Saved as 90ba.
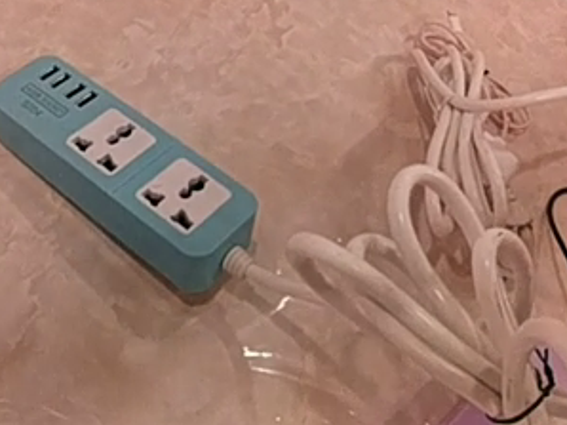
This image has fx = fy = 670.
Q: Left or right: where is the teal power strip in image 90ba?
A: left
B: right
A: A
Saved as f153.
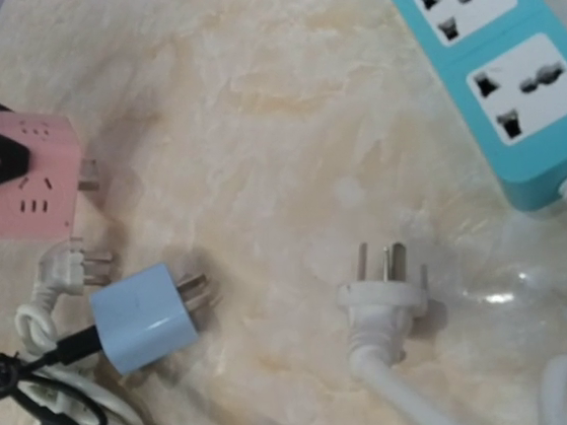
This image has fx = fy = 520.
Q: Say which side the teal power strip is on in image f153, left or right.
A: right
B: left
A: A
